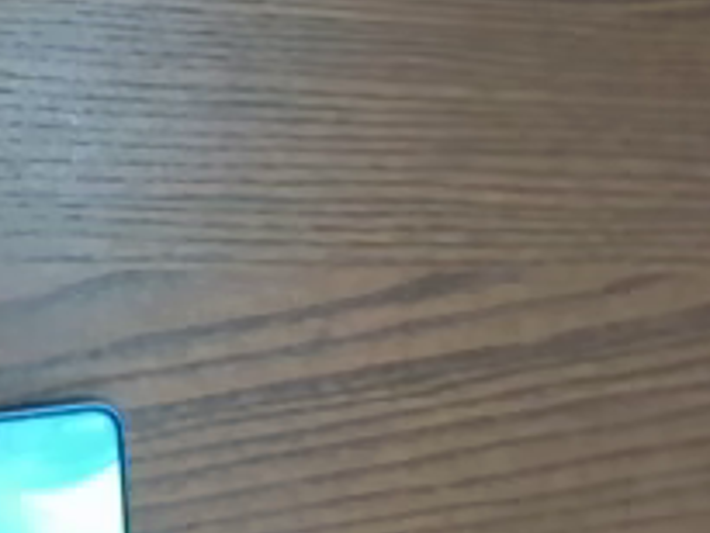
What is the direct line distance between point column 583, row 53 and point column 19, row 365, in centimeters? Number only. 19.9
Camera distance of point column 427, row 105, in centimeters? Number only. 35.5
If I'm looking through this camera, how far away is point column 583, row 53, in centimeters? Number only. 37.9
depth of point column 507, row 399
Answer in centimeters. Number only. 37.5
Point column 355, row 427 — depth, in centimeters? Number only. 35.1
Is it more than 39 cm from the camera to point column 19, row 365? No
